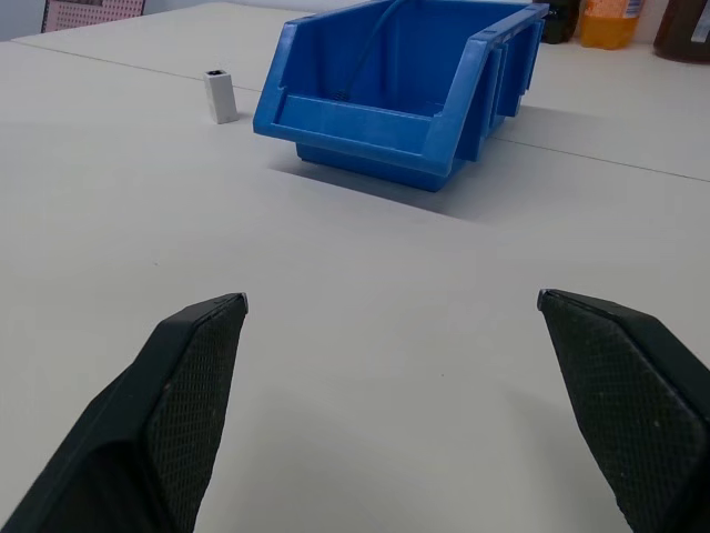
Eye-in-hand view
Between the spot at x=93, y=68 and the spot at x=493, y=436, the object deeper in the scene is the spot at x=93, y=68.
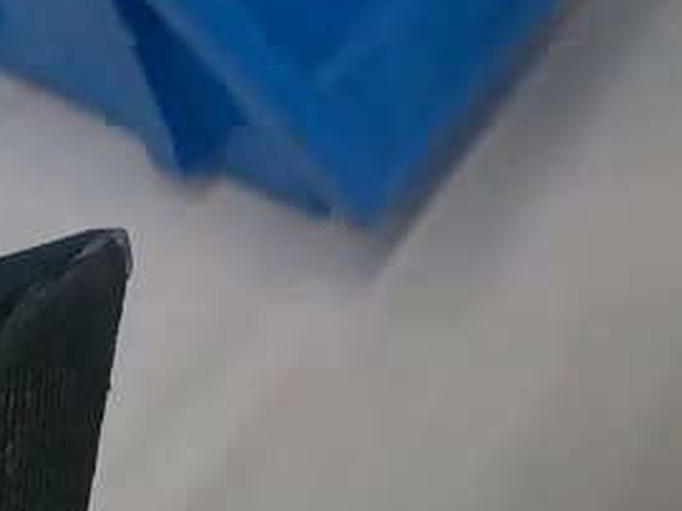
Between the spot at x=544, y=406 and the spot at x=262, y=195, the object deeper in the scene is the spot at x=262, y=195.
